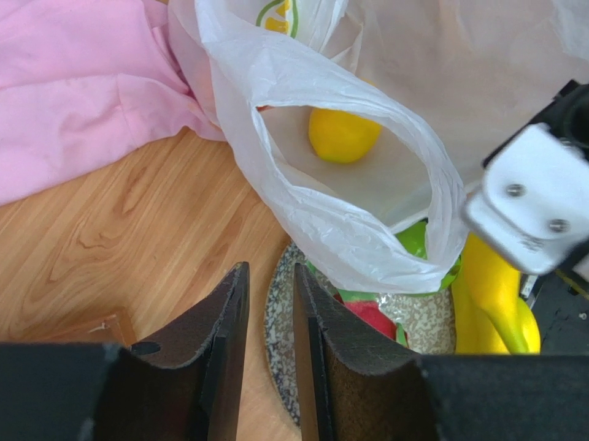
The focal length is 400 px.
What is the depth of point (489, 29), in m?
0.431
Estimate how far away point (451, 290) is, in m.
0.404
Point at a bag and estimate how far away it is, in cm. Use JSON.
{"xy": [473, 60], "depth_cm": 44.9}
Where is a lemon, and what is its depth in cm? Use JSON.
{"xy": [342, 133], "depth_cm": 35.3}
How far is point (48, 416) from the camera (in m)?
0.029
